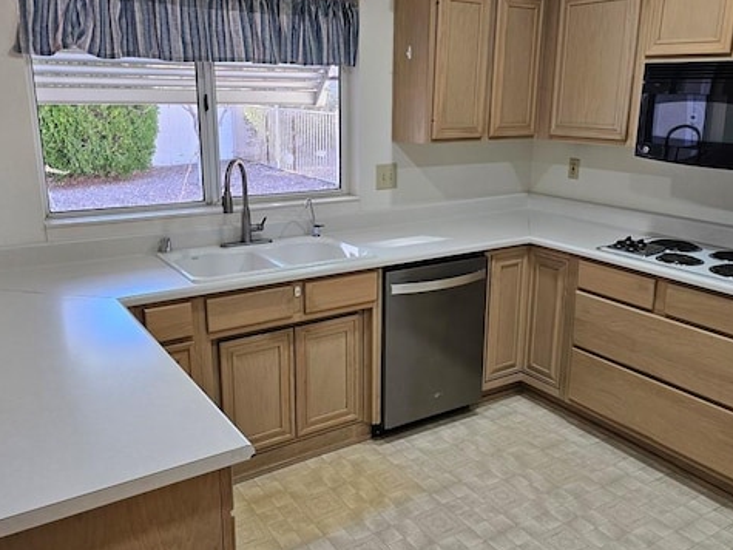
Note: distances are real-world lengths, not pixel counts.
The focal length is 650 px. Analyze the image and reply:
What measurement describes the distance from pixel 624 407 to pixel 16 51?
279 cm

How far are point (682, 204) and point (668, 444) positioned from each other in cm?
116

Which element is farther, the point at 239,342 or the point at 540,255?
the point at 540,255

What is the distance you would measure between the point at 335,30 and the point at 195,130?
0.80 meters

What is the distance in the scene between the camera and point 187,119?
2.86 metres

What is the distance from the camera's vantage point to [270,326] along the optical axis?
2.54 metres

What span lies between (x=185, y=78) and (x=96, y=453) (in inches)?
78.7

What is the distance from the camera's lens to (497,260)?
307 cm

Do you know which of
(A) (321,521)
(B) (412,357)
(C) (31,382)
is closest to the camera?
(C) (31,382)

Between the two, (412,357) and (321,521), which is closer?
(321,521)

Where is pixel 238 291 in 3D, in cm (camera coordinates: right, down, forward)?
(-47, 6, 241)

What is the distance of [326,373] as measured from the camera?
2752mm

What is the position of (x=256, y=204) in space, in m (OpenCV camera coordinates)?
(-0.51, -0.33, 3.03)

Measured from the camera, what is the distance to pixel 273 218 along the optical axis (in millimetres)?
3040

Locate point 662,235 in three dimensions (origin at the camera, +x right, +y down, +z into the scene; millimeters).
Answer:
(1459, -194, 3161)

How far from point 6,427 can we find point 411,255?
1775mm

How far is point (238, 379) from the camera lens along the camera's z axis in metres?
2.53

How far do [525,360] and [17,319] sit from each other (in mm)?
2325

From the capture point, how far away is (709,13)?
2549 millimetres

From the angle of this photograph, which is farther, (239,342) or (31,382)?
(239,342)

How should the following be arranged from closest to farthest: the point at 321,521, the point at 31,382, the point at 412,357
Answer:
the point at 31,382 → the point at 321,521 → the point at 412,357

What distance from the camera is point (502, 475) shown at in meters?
2.68

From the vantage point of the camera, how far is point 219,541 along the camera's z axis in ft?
4.29
